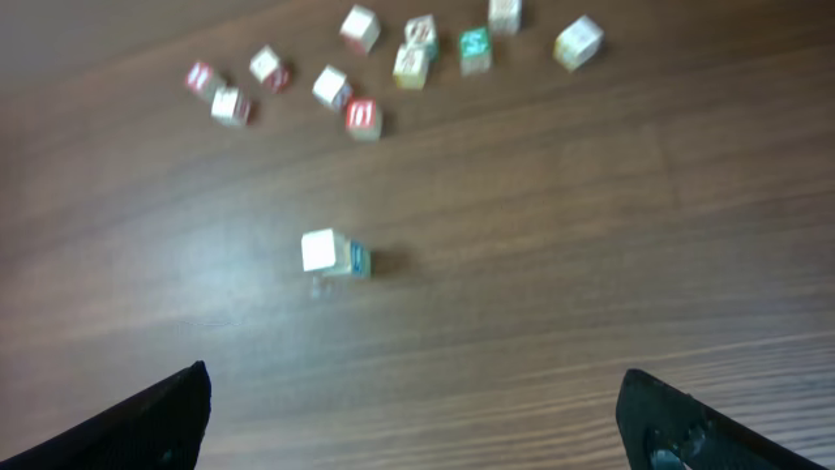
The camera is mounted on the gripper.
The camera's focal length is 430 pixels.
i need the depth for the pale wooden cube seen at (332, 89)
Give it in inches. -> 18.6in.
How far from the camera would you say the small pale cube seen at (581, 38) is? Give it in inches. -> Estimated at 16.7in.
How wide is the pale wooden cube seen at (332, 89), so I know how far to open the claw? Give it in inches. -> Close to 1.6in.
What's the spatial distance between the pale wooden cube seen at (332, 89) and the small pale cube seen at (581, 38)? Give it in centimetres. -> Approximately 26.7cm.
